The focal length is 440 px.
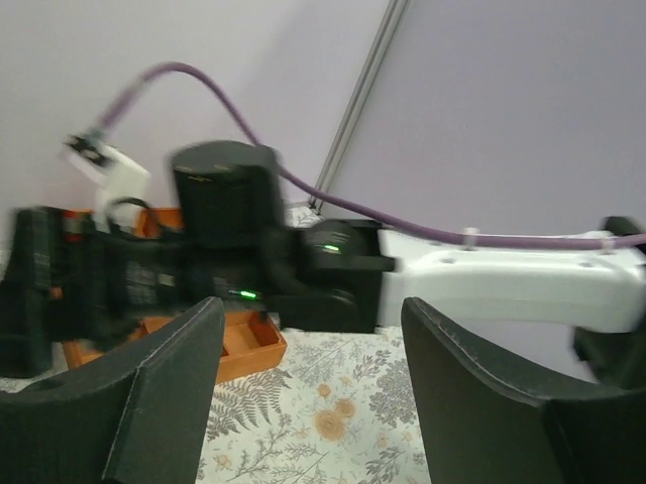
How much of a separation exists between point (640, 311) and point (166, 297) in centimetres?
31.4

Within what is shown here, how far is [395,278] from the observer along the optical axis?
0.280m

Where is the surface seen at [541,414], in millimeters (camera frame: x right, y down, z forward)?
(29, 23, 57)

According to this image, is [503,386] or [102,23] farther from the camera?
[102,23]

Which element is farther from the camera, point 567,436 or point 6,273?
point 6,273

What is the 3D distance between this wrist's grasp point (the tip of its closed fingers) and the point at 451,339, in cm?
5.7

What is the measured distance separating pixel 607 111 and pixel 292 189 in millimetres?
641

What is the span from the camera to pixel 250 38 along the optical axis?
0.723 metres

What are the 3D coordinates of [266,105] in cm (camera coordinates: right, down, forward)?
(-10.8, -26.3, 83.6)

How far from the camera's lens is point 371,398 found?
64.7 centimetres

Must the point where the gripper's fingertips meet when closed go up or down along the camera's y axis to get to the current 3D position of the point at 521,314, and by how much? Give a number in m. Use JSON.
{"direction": "down", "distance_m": 0.030}

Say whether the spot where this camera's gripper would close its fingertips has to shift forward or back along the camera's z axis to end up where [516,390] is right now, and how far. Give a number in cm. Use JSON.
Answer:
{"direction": "back", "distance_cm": 8.1}

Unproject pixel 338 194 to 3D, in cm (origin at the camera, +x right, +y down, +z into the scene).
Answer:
(3.8, -11.8, 107.7)

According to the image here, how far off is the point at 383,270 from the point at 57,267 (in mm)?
204

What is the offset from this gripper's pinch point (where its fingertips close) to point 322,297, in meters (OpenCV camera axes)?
(0.002, 0.015, 0.126)

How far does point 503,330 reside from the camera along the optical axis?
850 millimetres

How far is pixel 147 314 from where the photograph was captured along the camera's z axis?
0.293 meters

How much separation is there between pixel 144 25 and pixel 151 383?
25.50 inches

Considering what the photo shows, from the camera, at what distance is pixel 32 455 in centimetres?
5.3

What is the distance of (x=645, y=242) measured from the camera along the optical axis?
0.307m

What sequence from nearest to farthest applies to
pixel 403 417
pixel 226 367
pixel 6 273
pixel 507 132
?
pixel 6 273 → pixel 226 367 → pixel 403 417 → pixel 507 132

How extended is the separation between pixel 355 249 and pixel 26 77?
517 mm

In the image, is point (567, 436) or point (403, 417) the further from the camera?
point (403, 417)

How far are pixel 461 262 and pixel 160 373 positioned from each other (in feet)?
0.761

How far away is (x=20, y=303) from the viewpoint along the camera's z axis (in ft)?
0.836

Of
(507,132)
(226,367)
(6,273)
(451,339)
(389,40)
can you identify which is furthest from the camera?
(389,40)

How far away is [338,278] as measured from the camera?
0.913 feet
